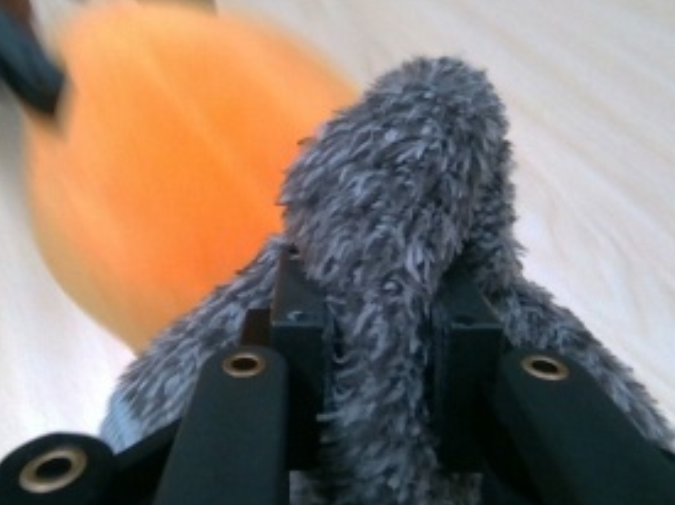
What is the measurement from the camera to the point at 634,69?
11.51 inches

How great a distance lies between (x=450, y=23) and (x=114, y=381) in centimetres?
27.3

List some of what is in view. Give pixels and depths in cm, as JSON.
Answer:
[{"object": "grey fuzzy cloth", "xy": [403, 167], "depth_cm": 7.8}, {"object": "orange ball", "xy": [158, 167], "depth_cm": 14.3}]

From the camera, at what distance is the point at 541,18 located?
32.3 cm

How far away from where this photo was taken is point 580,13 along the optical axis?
1.065 ft

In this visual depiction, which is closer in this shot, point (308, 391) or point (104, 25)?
point (308, 391)

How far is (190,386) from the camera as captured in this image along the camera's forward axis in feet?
0.278

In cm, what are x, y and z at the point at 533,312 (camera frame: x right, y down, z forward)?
(3.4, 1.0, 9.4)

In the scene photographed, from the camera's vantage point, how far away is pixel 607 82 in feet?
0.945

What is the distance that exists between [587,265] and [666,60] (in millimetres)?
153

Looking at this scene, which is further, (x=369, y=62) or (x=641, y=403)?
(x=369, y=62)

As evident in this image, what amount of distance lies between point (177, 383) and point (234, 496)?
0.041 metres

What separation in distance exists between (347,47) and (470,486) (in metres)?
0.282

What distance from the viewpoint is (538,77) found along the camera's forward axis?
0.959ft

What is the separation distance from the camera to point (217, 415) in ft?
0.195

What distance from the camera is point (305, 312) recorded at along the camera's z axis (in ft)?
0.244

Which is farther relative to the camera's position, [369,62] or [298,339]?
[369,62]

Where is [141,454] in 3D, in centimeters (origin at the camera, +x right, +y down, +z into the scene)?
(-2.4, 2.5, 6.5)
